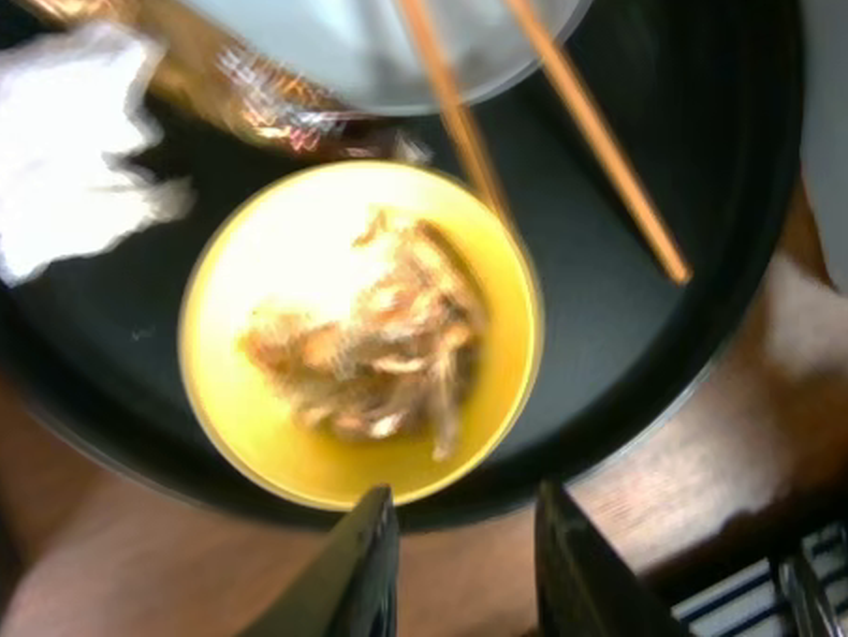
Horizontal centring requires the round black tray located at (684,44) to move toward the left.
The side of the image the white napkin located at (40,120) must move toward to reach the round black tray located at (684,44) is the right.
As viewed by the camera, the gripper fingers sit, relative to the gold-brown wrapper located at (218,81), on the right.
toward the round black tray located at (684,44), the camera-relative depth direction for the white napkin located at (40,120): farther
